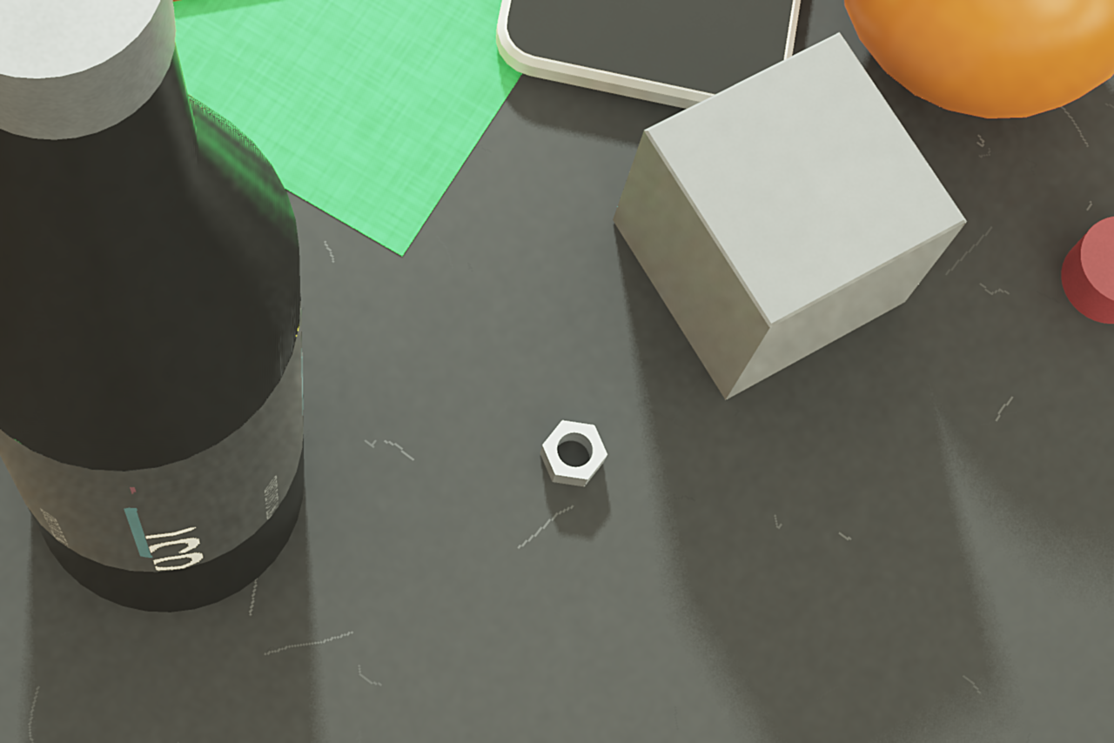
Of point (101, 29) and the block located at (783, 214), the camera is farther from the block located at (783, 214).
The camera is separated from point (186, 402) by 325 mm.
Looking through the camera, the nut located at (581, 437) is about 473 mm away.
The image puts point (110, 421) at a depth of 323 mm.
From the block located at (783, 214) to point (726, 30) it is 79 mm.
